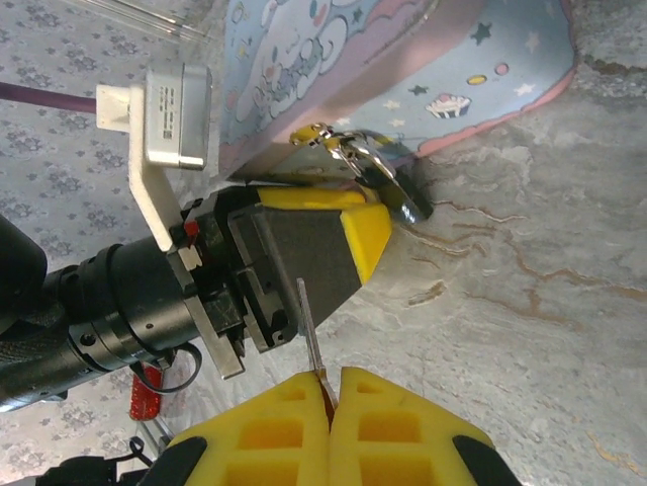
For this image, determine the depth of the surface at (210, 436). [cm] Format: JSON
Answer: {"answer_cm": 6.4}
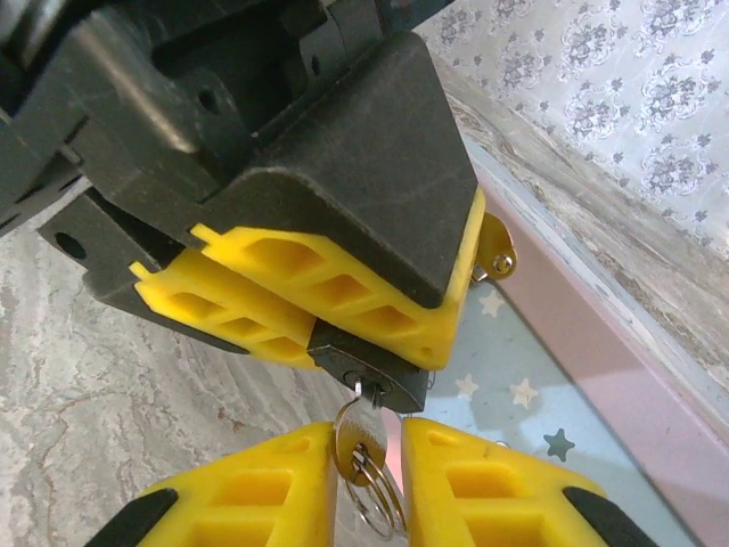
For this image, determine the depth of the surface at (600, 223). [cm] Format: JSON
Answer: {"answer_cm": 43.1}
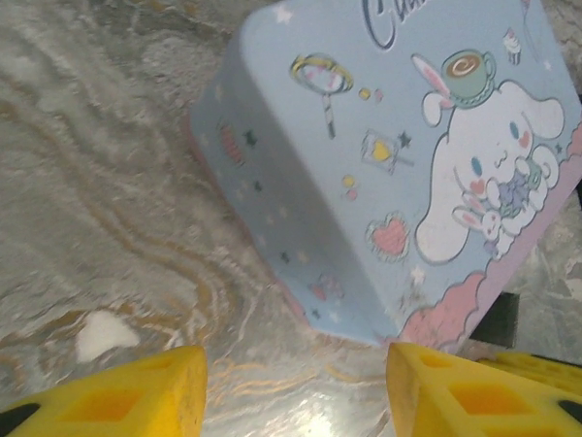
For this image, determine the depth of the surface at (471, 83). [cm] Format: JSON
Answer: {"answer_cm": 15.5}
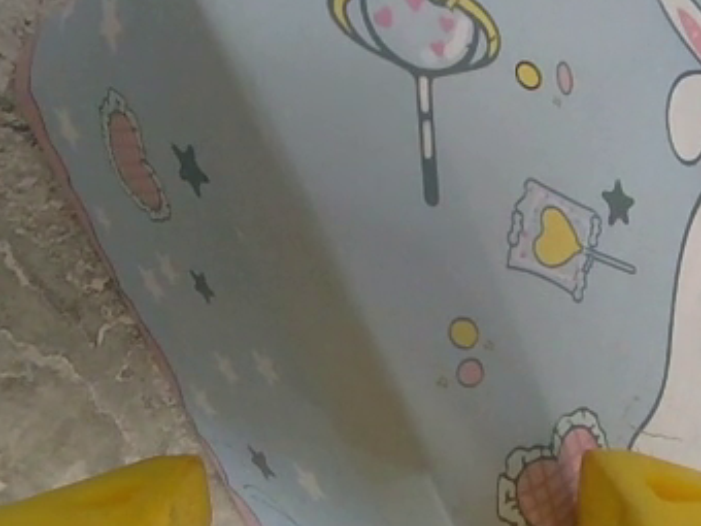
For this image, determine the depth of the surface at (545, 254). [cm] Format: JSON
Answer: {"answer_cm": 9.4}
